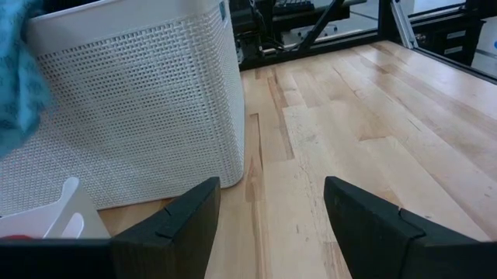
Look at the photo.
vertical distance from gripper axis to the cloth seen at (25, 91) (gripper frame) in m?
0.026 up
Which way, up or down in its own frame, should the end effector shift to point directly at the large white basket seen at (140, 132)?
down
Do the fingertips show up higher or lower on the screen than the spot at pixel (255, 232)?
higher
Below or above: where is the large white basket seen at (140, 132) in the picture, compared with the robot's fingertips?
above
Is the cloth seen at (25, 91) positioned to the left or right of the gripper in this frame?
left
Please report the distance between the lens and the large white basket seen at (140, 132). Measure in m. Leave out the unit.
0.273
